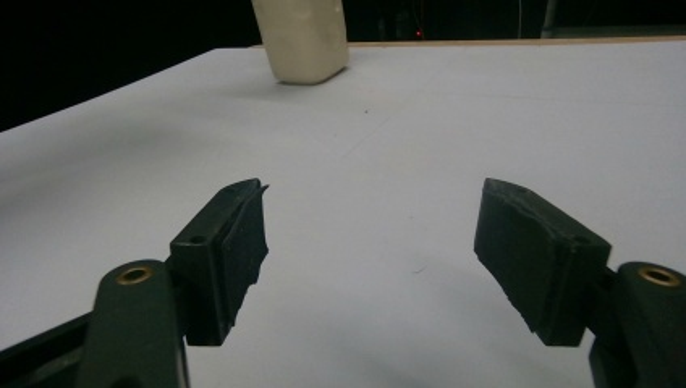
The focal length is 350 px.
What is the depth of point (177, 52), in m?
0.94
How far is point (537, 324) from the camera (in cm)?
7.5
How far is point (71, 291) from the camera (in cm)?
19.6
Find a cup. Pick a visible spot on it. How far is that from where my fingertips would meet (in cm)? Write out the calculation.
Where the fingertips would meet: at (370, 214), depth: about 11.2 cm
Cup: at (300, 37), depth: about 37.7 cm
Ahead = object depth - fingertip depth = 37.7 - 11.2 = 26.5 cm
Right of the fingertips: about -5.4 cm
Down from the fingertips: about -17.4 cm
Total distance = sqrt(ahead^2 + right^2 + down^2) = sqrt(26.5^2 + (-5.4)^2 + (-17.4)^2) = 32.2 cm
